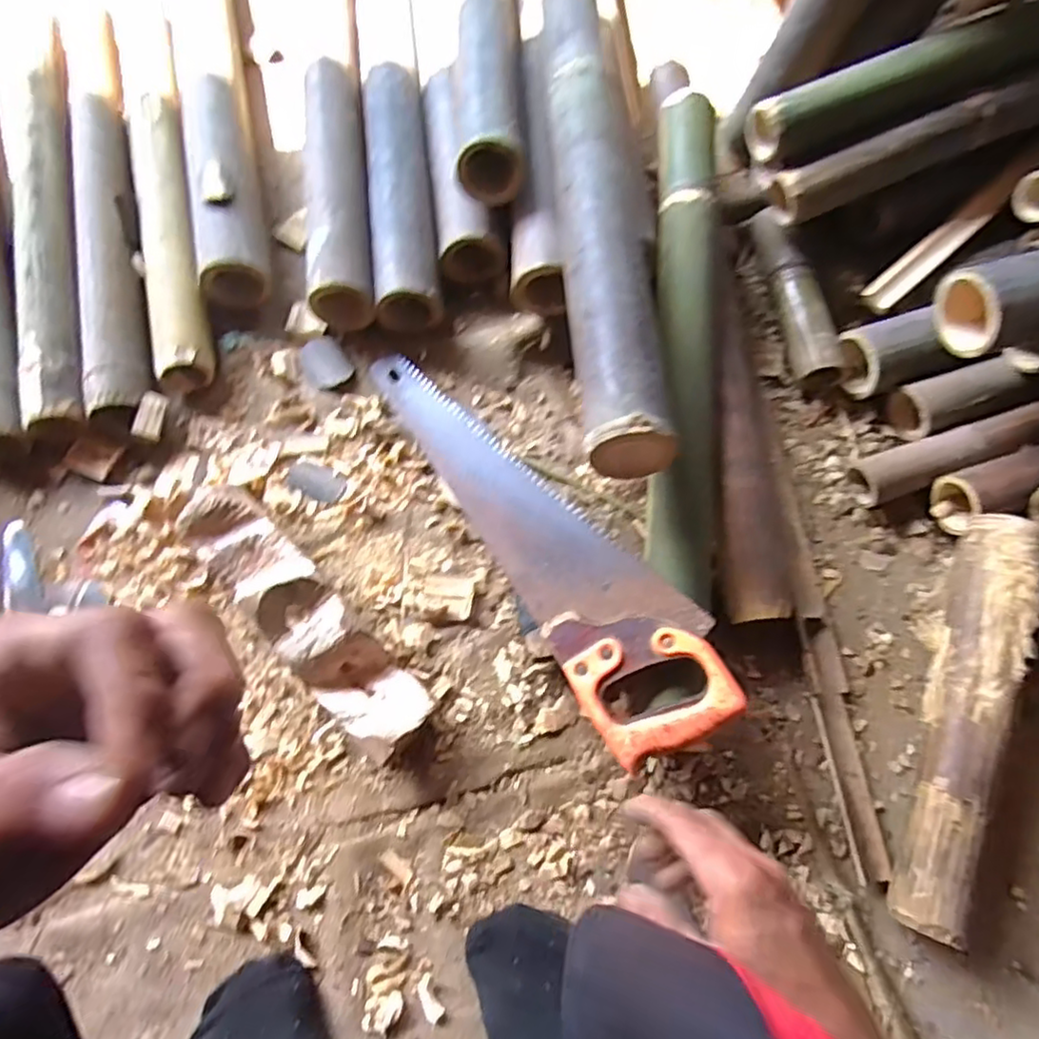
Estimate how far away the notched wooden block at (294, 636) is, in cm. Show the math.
Edge pixels: (192, 495), (407, 737)
Physical span ≈ 30.0 cm
Span in the image = sqrt((407 - 192)^2 + (737 - 495)^2) = 324 px
Focal length ≈ 660 px
Depth = focal length * physical span / span in the image = 660 * 30.0 / 324 = 61.1 cm
